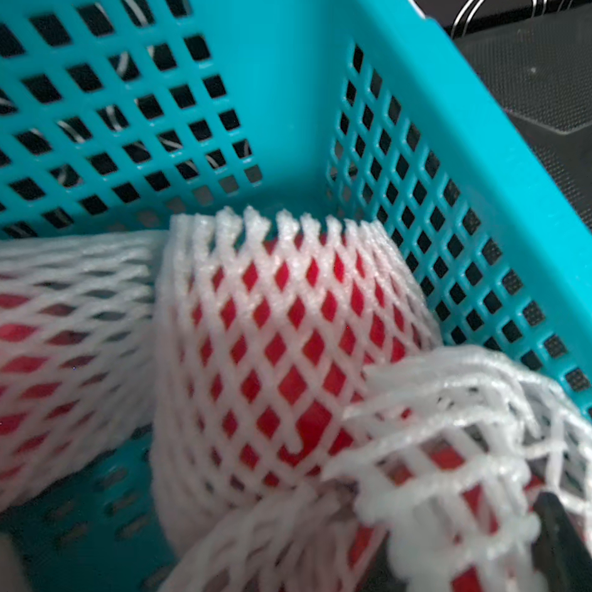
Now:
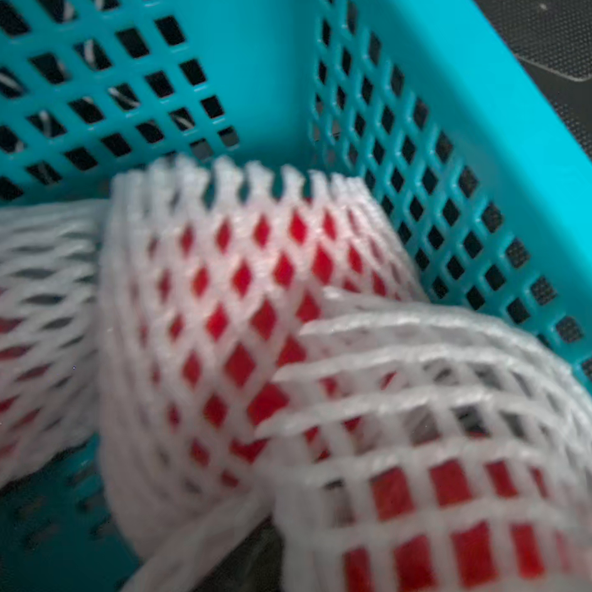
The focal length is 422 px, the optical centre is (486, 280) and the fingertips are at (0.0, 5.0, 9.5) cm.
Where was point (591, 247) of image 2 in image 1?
[573, 278]
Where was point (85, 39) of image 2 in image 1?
[145, 94]
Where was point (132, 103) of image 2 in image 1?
[176, 146]
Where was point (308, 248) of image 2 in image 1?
[347, 287]
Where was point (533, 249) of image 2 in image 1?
[525, 279]
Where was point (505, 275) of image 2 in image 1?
[501, 300]
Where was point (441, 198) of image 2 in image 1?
[447, 234]
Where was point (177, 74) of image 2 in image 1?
[216, 122]
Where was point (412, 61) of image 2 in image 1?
[427, 123]
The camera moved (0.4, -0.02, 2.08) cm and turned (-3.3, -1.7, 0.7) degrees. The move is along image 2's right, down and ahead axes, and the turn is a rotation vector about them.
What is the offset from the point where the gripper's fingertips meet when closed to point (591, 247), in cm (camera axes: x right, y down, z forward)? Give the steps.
Match in image 1: (573, 278)
Lens distortion: small
Corrected for the turn = (573, 278) rotated by (3.3, 1.7, -0.7) degrees = (586, 252)
Shift in x = 586 - 591 = -5 px, too small to triangulate
Estimated depth ≈ 8.8 cm
Right of the camera = (x - centre x) × depth / focal length = (591 - 486) × 8.8 / 422 = 2.2 cm
Down from the camera = (y - centre y) × depth / focal length = (247 - 280) × 8.8 / 422 = -0.7 cm
From the fingertips = (right, down, depth) - fingertips = (2.2, -0.7, 8.8) - (0.0, 5.0, 9.5) = (2.2, -5.7, -0.7) cm
Between the fingers? no
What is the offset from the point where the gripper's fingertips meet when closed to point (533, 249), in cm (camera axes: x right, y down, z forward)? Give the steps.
Match in image 1: (525, 279)
Lens distortion: small
Corrected for the turn = (525, 279) rotated by (3.3, 1.7, -0.7) degrees = (538, 254)
Shift in x = 538 - 533 = 5 px, too small to triangulate
Estimated depth ≈ 9.9 cm
Right of the camera = (x - centre x) × depth / focal length = (533 - 486) × 9.9 / 422 = 1.1 cm
Down from the camera = (y - centre y) × depth / focal length = (249 - 280) × 9.9 / 422 = -0.7 cm
From the fingertips = (right, down, depth) - fingertips = (1.1, -0.7, 9.9) - (0.0, 5.0, 9.5) = (1.1, -5.7, 0.4) cm
Between the fingers? no
